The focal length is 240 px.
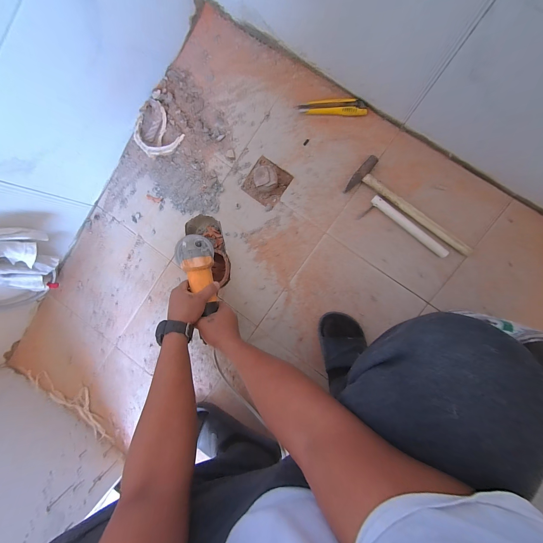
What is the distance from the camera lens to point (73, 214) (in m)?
0.648

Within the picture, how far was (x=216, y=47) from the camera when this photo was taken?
0.632 metres

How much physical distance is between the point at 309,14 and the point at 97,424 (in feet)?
3.920

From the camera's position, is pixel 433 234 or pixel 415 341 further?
pixel 433 234

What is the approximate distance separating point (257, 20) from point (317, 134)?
0.954 feet

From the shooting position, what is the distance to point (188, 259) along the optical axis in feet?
1.736

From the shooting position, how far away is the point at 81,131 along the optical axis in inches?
21.44

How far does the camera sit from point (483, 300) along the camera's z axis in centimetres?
55.3

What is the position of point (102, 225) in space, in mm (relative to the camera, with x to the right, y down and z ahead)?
(-487, -131, 681)

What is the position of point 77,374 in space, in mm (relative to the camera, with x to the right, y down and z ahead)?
(-589, 312, 721)

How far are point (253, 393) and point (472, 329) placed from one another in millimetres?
291

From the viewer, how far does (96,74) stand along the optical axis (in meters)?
0.503

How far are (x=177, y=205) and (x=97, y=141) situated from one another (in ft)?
0.767

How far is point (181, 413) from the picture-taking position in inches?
14.82

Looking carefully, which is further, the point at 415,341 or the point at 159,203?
the point at 159,203

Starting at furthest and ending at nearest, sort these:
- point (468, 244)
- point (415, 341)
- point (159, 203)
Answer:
point (159, 203), point (468, 244), point (415, 341)

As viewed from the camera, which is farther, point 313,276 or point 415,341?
point 313,276

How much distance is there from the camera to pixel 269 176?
0.569 m

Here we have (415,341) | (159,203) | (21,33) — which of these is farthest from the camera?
(159,203)

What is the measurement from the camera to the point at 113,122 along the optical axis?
0.589 metres

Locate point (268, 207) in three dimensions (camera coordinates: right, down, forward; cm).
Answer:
(-0.8, -16.7, 61.6)

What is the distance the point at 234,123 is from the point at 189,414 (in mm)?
668

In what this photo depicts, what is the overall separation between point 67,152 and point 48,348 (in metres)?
0.589
